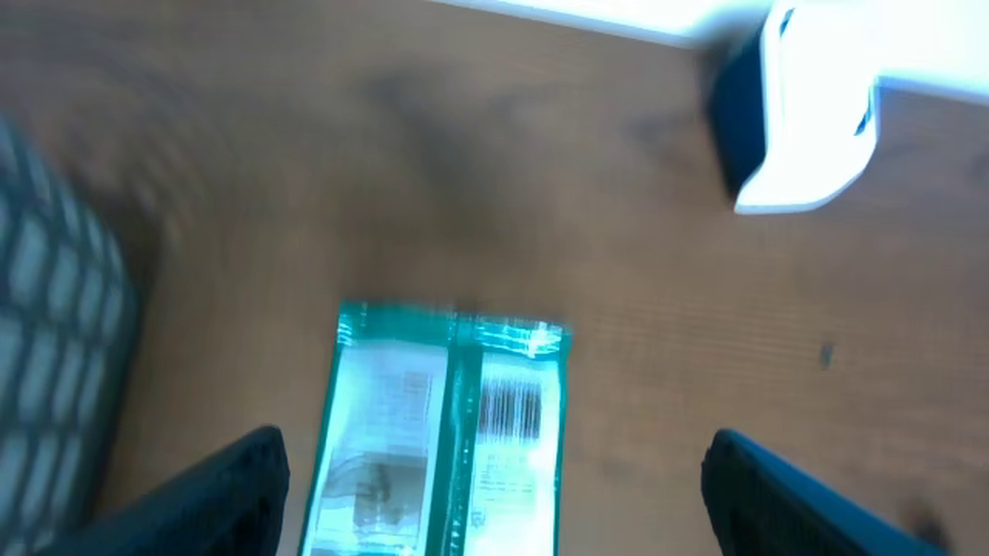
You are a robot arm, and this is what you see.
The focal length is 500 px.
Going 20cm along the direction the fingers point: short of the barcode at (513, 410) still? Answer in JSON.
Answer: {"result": false}
